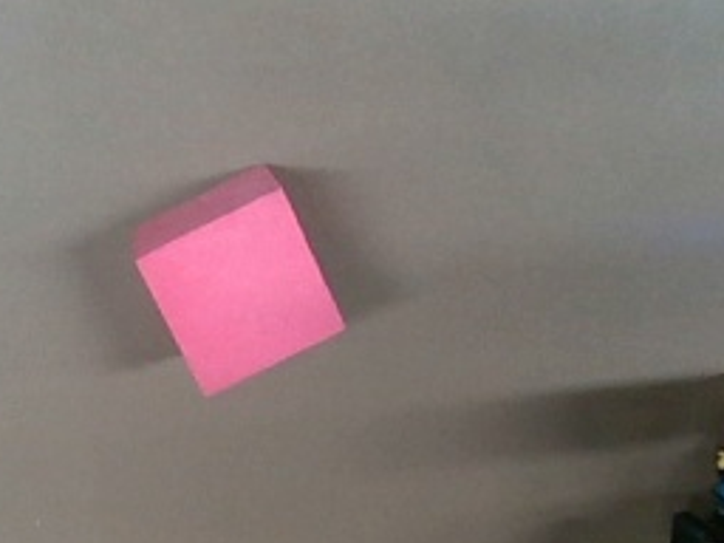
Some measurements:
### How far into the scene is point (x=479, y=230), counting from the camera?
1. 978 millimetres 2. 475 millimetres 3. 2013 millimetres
2.

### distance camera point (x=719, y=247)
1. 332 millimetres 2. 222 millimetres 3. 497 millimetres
3.

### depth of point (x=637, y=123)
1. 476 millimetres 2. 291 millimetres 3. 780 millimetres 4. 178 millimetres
1.

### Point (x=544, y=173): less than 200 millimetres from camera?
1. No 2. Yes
1.

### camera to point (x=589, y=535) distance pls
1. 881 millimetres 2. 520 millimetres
2.

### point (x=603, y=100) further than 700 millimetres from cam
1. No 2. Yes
1.

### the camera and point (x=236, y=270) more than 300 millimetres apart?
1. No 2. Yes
2.

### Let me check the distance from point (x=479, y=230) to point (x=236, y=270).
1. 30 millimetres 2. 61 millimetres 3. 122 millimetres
3.

